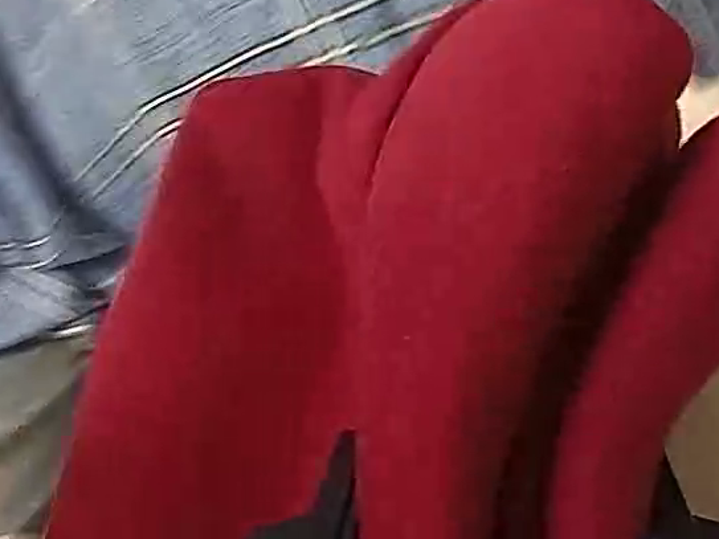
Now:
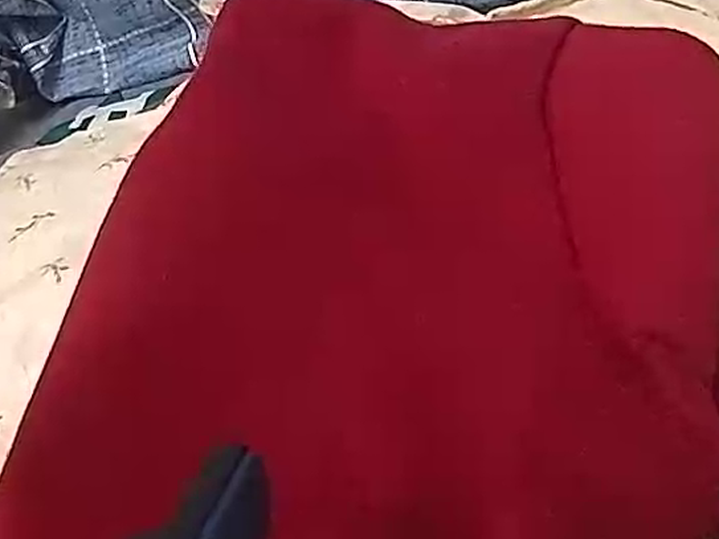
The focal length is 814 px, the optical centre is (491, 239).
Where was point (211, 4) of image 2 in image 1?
hidden
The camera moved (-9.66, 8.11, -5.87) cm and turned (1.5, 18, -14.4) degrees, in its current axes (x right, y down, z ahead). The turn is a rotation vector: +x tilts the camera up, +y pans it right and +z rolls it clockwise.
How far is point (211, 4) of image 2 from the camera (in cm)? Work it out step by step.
Same point in image 1: hidden, so can't triangulate
Depth by eye ≈ 41.1 cm
